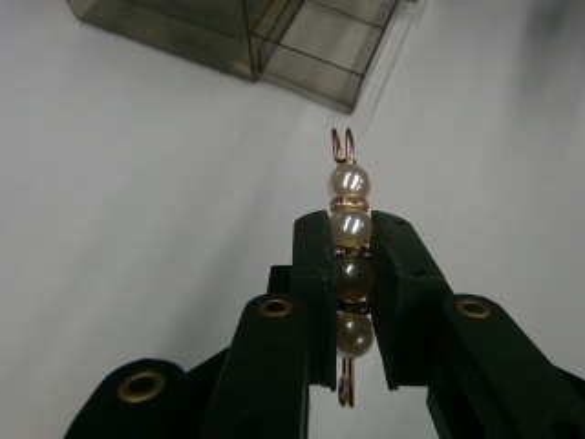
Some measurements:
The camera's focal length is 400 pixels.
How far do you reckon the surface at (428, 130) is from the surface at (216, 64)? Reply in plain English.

142 mm

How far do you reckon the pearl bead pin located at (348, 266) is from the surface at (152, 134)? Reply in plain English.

192 mm

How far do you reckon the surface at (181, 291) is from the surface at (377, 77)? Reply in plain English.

183 mm

